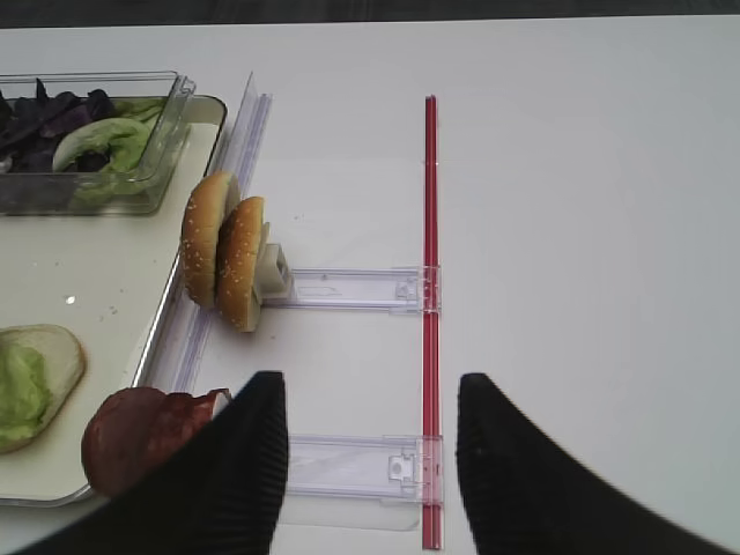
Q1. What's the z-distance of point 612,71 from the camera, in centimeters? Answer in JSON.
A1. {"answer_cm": 56.5}

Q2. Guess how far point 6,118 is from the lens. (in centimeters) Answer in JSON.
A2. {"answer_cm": 51.9}

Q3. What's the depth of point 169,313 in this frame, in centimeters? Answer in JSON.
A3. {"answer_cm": 40.4}

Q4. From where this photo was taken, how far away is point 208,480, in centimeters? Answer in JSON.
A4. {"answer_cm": 7.7}

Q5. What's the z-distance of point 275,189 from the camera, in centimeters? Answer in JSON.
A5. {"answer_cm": 48.5}

